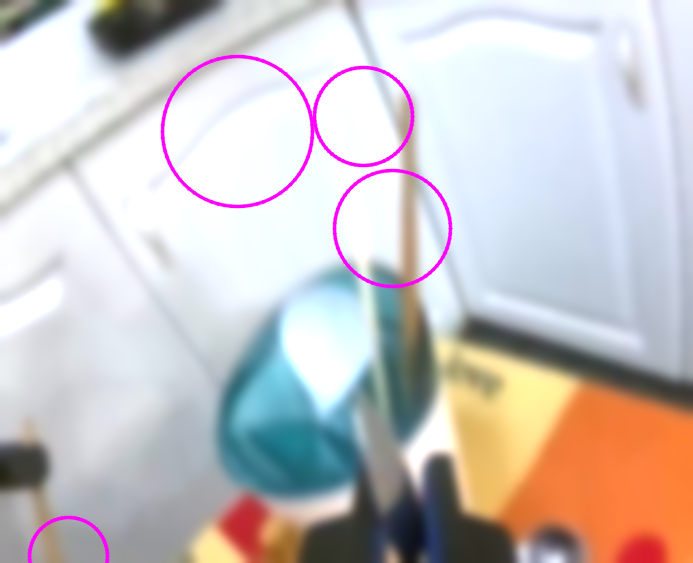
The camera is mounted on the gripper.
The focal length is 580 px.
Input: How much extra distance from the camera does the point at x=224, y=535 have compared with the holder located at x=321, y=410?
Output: Around 5.9 cm
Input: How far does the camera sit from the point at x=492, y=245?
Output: Around 96.7 cm
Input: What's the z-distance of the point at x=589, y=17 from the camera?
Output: Around 56.8 cm
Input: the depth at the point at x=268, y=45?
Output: Around 73.9 cm
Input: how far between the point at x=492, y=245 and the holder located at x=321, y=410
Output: Around 70.6 cm
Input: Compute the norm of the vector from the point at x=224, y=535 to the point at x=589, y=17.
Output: Around 62.5 cm
